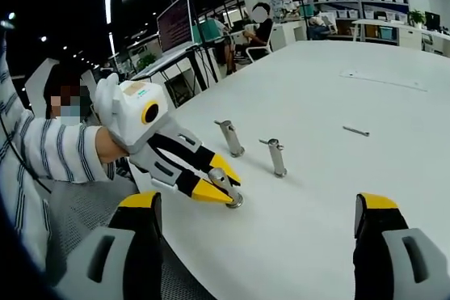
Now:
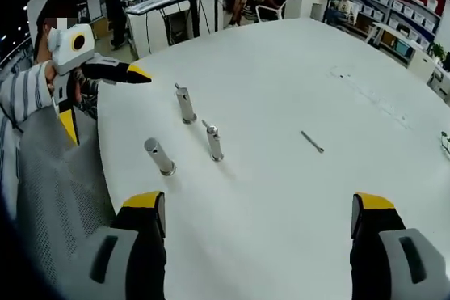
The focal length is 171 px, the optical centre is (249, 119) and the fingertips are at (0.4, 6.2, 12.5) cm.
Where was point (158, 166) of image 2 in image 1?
[225, 200]
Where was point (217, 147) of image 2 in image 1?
[280, 163]
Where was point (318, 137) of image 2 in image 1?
[359, 124]
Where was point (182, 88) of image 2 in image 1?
[225, 121]
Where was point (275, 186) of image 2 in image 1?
[344, 177]
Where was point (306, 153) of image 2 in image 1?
[355, 141]
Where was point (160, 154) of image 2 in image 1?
[227, 183]
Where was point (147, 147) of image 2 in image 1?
[213, 178]
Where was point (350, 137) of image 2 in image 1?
[383, 116]
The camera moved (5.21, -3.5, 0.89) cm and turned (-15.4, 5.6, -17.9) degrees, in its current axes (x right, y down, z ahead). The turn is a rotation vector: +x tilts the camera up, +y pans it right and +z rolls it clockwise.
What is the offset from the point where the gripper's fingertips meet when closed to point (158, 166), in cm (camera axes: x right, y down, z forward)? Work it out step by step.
Same point in image 1: (225, 200)
Lens distortion: too large to triangulate
Depth by eye ~ 20.2 cm
Right of the camera ~ -12.4 cm
Down from the camera ~ 6.4 cm
From the fingertips = (right, down, depth) - fingertips = (-12.4, 6.4, 20.2) - (0.4, 6.2, 12.5) = (-12.8, 0.2, 7.7) cm
Between the fingers? no
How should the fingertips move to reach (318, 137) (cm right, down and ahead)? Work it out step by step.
Same point in image 1: (359, 124)
Lens distortion: too large to triangulate
Depth by eye ~ 27.4 cm
Right of the camera ~ 11.7 cm
Down from the camera ~ 2.9 cm
From the fingertips = (right, down, depth) - fingertips = (11.7, 2.9, 27.4) - (0.4, 6.2, 12.5) = (11.3, -3.3, 14.9) cm
Between the fingers? no
